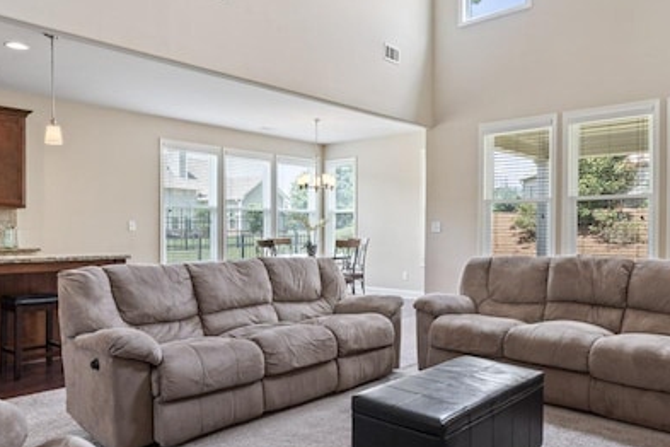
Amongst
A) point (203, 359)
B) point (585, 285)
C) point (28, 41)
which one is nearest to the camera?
point (203, 359)

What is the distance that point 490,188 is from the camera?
652 centimetres

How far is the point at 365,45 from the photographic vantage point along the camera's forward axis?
628 cm

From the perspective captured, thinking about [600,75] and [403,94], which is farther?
[403,94]

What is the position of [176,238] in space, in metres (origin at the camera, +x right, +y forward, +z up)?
(-2.24, 7.94, -0.22)

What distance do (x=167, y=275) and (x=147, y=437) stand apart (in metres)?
1.15

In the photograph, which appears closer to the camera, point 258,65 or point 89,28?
point 89,28

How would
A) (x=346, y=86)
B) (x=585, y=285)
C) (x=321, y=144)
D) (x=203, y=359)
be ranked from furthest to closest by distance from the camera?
(x=321, y=144) > (x=346, y=86) > (x=585, y=285) > (x=203, y=359)

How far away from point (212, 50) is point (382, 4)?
254 centimetres

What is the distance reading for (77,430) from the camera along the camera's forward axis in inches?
129

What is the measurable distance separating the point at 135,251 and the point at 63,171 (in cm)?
132

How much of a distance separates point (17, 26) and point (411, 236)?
228 inches

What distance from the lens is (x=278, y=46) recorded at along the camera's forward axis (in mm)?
5427

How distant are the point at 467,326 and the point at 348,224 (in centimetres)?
594

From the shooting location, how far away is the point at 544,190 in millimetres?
5990

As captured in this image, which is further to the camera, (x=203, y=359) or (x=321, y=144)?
(x=321, y=144)

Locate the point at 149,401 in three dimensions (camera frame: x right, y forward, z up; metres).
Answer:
(-0.96, 2.88, -0.94)

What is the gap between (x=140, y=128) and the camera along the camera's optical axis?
7514 mm

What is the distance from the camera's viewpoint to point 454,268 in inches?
269

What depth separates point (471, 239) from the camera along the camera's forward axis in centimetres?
665

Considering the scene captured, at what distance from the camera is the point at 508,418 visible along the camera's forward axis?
2.31 meters

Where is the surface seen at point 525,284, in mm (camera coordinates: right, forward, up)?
(1553, 4097, -491)

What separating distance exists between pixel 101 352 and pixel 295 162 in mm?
6835
